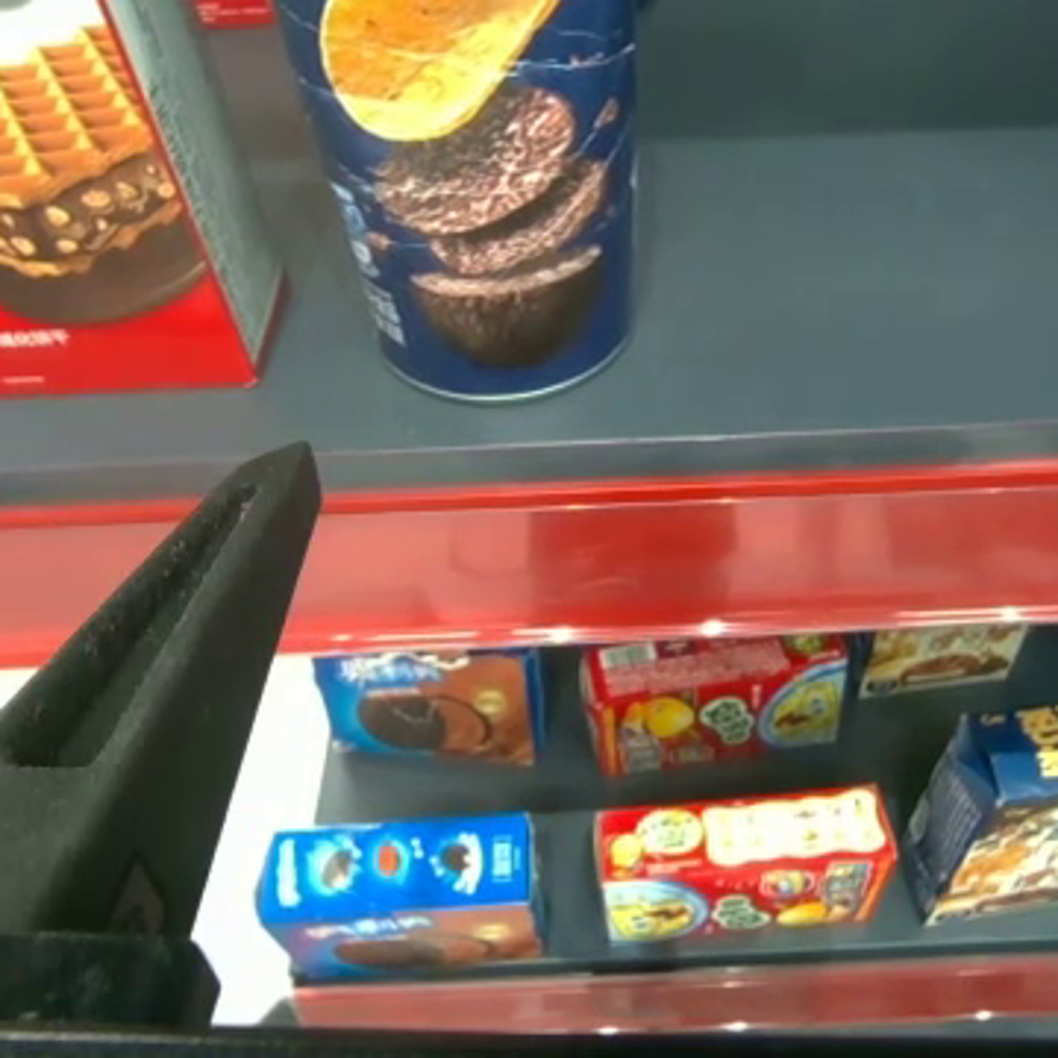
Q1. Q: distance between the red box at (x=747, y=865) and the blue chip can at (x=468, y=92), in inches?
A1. 15.5

